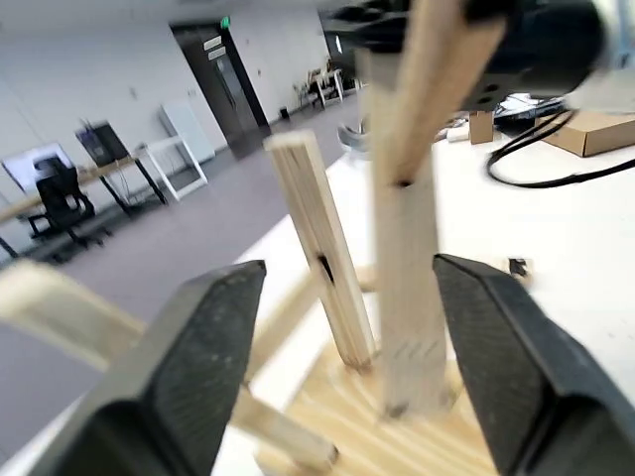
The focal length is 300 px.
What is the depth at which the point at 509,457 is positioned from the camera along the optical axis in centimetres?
6.0

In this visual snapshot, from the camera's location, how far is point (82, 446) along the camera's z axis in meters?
0.045

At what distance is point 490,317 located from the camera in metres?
0.065

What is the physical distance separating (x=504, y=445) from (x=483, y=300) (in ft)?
0.097

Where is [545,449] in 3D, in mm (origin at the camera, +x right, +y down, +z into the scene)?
(38, 35, 53)

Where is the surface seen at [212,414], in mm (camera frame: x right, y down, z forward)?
(-26, 36, 67)

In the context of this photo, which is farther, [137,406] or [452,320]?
[452,320]

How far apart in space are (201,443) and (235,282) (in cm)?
3.6

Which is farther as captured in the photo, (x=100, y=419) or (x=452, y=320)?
(x=452, y=320)

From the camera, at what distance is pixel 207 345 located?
0.066m

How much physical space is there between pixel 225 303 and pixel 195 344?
13 millimetres

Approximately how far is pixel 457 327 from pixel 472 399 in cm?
1.8

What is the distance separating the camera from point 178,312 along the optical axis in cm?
6.4

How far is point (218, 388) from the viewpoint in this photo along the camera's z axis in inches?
2.73

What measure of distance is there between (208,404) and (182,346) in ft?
0.054

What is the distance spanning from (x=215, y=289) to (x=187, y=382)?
2.0 cm

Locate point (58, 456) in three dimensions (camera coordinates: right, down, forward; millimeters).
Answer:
(-40, 30, 44)

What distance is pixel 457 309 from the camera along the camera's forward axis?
82 mm

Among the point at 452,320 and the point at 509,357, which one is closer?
the point at 509,357

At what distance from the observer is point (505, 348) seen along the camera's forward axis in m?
0.060

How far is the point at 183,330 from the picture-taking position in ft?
0.197
